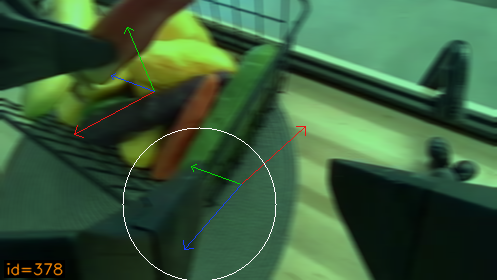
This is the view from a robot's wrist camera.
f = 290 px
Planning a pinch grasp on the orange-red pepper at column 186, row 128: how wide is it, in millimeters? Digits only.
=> 21
